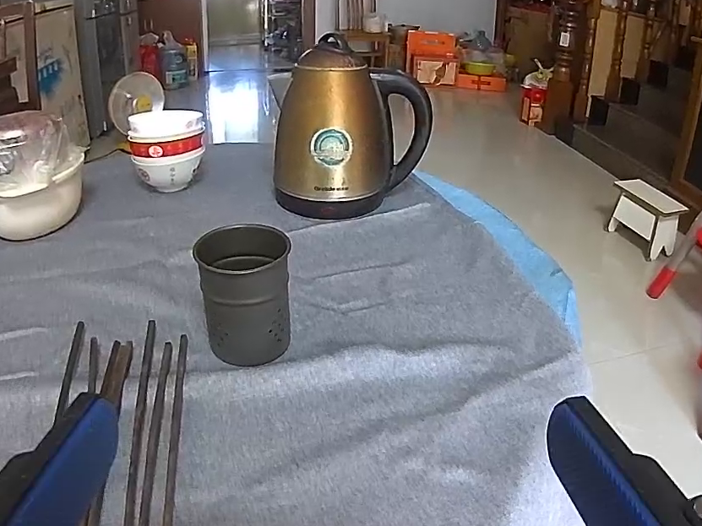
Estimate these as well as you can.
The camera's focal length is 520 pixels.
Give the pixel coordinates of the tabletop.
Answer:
(404, 409)
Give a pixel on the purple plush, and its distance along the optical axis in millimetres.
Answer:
The camera can't see the purple plush from here.
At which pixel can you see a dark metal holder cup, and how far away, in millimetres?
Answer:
(243, 295), 405 millimetres
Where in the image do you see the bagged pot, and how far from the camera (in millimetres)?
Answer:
(20, 181), 583 millimetres
